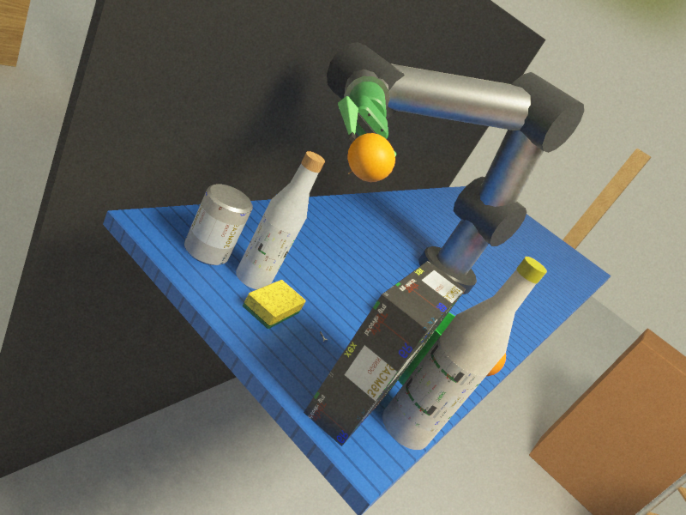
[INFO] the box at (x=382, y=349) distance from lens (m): 0.6
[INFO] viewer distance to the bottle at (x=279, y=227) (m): 0.8
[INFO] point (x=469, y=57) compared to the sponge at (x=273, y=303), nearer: sponge at (x=273, y=303)
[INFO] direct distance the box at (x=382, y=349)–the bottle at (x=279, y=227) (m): 0.3
